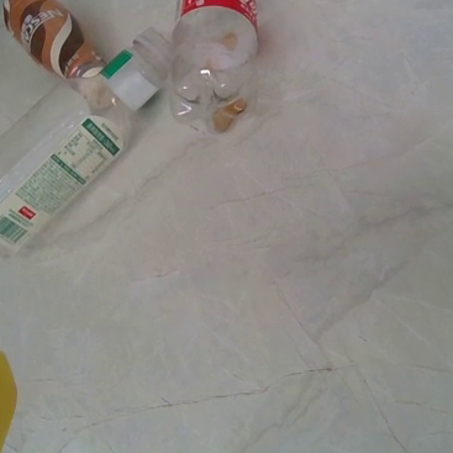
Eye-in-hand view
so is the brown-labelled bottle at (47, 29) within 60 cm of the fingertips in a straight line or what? Yes.
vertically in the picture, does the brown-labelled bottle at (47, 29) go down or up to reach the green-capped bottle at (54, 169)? Down.
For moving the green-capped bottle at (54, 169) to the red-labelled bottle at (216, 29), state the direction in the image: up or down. Up.
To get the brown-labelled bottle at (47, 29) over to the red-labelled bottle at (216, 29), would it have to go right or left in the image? Right.
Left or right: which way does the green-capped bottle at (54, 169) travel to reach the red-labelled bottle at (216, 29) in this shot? Right.
